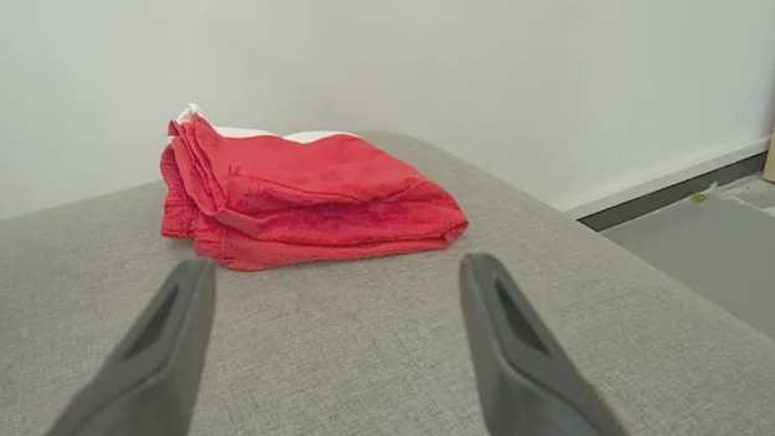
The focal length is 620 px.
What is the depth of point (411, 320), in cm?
30.5
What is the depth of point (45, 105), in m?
0.581
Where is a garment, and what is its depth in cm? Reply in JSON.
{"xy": [277, 202], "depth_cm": 33.7}
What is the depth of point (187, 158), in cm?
38.7
